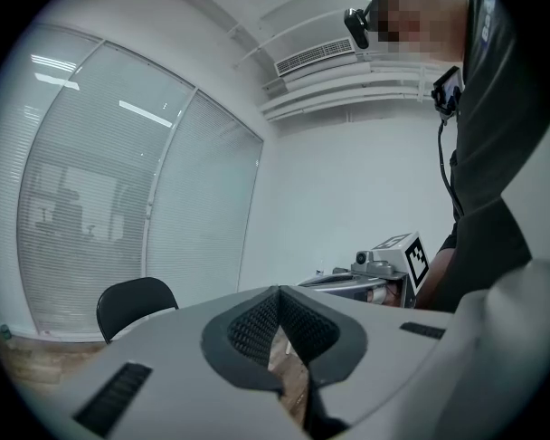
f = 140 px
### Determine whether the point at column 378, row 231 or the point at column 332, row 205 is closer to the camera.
Going with the point at column 378, row 231.

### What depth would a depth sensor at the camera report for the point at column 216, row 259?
About 1.45 meters from the camera.

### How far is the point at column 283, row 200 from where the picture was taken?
1.86 meters.

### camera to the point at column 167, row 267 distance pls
The point at column 167, row 267 sits about 1.02 meters away.

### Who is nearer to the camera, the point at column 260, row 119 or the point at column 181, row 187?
The nearer one is the point at column 181, row 187.

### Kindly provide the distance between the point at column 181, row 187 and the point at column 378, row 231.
About 1.98 meters apart.

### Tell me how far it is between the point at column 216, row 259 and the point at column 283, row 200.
That's roughly 1.14 meters.

